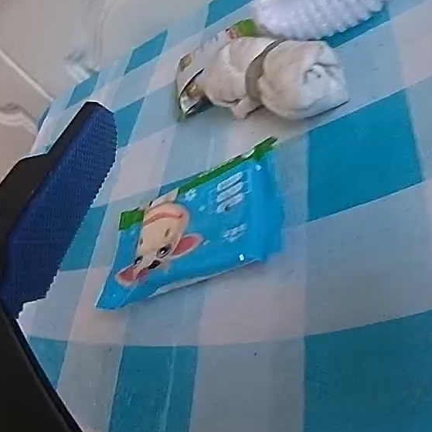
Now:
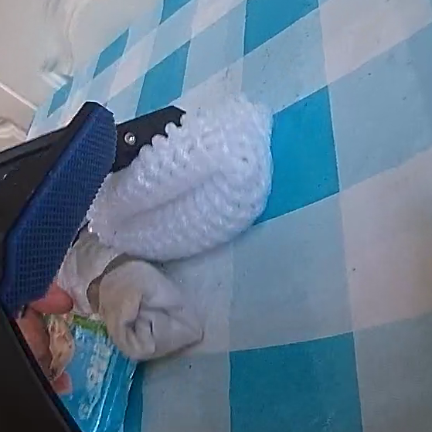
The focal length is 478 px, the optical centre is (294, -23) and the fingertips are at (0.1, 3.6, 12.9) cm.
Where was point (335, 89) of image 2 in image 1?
[413, 91]
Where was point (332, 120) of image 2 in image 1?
[412, 120]
